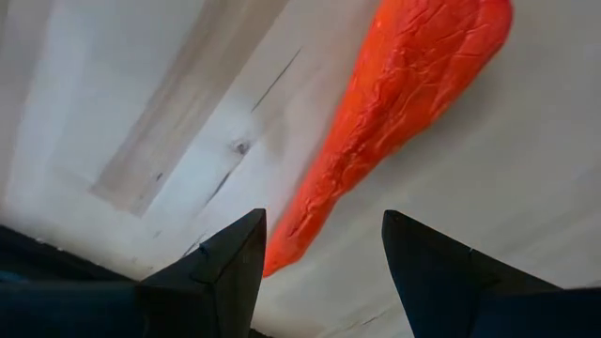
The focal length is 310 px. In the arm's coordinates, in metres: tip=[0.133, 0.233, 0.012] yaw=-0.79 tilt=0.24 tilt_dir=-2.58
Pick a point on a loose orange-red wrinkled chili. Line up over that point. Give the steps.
Loose orange-red wrinkled chili: pixel (394, 112)
Spot straight below the gripper: (330, 217)
Offset right in the image ≈ 0.016 m
Offset up in the image ≈ 0.043 m
Image right, in the arm's axes = (cos(yaw), sin(yaw)) = (cos(-0.79), sin(-0.79)) = (0.704, -0.710)
Image up, in the arm's axes = (-sin(yaw), cos(yaw)) = (0.710, 0.704)
Move = offset right * image right + offset up * image up = 0.016 * (0.704, -0.710) + 0.043 * (0.710, 0.704) = (0.042, 0.019) m
Target = tip + move = (0.133, 0.233) + (0.042, 0.019) = (0.175, 0.252) m
Length of the move = sqrt(0.042^2 + 0.019^2) = 0.046 m
Already lined up (within 0.02 m)? 0.046 >= 0.02, so no
